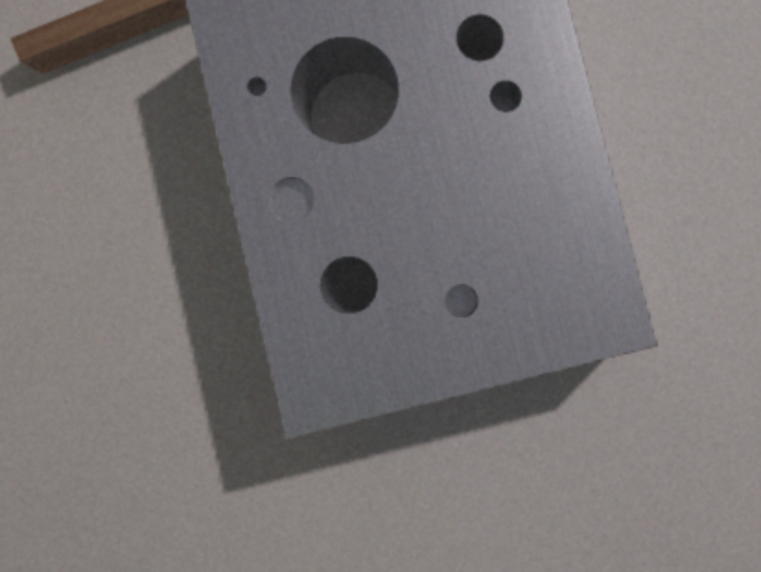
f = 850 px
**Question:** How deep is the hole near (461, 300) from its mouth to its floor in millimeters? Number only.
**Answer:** 16

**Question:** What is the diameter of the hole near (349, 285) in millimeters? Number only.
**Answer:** 22

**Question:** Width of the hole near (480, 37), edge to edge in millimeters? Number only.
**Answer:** 19

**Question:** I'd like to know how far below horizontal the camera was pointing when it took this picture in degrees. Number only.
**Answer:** 86

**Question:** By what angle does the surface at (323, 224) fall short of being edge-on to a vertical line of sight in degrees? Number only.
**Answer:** 90

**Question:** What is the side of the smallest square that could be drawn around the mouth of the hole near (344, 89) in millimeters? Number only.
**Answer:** 43

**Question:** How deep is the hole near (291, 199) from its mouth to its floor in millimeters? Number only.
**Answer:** 6

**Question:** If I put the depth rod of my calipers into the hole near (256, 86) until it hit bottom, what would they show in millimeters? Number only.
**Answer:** 11

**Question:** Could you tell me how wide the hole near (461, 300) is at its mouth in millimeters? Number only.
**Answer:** 13

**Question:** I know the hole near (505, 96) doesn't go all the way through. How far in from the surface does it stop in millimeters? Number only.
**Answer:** 26

